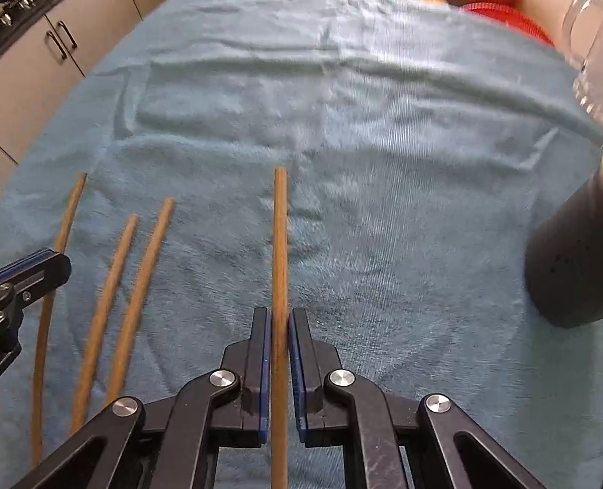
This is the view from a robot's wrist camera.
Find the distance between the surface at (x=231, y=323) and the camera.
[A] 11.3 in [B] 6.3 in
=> [B]
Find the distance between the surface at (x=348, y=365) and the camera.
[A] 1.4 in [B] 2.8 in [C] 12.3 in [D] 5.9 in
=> [D]
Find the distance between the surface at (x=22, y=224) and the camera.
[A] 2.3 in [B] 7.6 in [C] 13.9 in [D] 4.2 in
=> [B]
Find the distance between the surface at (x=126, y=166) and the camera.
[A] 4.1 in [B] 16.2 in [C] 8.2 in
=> [C]
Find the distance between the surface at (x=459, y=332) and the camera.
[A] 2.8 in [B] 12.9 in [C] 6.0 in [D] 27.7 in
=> [C]
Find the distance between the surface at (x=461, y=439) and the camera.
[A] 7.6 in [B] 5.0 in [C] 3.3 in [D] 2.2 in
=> [D]
